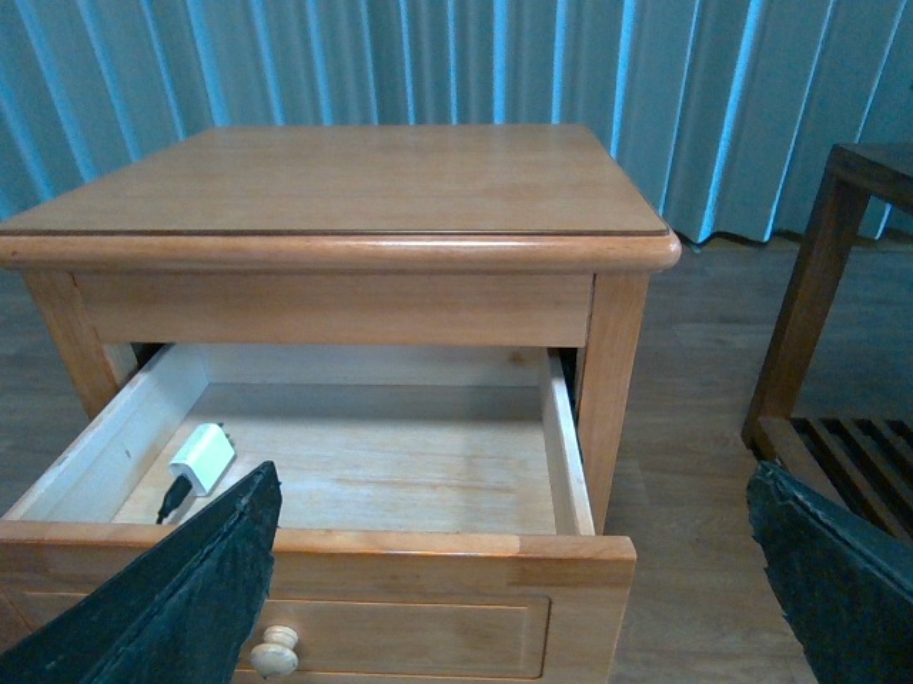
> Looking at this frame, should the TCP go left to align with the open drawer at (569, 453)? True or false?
false
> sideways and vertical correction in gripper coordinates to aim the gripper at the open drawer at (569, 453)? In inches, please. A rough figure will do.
3 to the right and 7 down
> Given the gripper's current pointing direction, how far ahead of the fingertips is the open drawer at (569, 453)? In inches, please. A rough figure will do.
9
